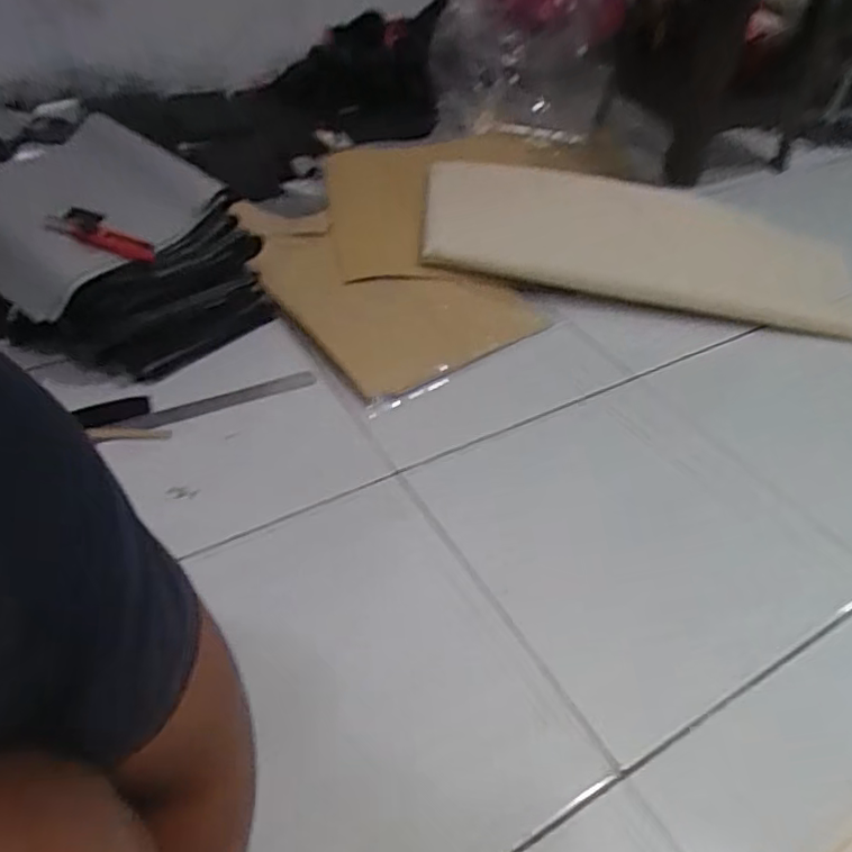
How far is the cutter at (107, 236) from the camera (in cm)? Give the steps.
Edge pixels: (52, 216), (153, 259)
Actual size across the view ≈ 14.1 cm
Size in the image = √((153 − 52)² + (259 − 216)²) = 110 px
Focal length ≈ 670 px
Depth = focal length × actual size / size in the image = 670 × 14.1 / 110 = 85.9 cm
